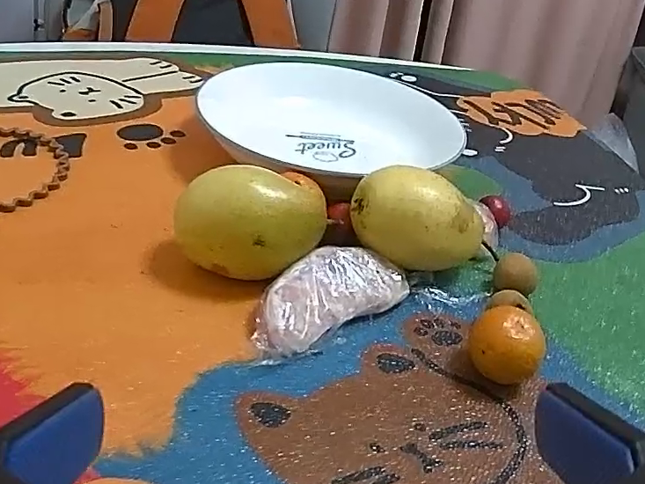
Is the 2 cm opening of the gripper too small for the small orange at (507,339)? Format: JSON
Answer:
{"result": true}
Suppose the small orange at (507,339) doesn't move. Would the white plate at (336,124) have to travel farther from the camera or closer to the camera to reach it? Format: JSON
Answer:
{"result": "closer"}
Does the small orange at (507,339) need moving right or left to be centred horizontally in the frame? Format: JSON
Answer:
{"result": "left"}
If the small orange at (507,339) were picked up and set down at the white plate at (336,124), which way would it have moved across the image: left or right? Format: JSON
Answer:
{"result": "left"}
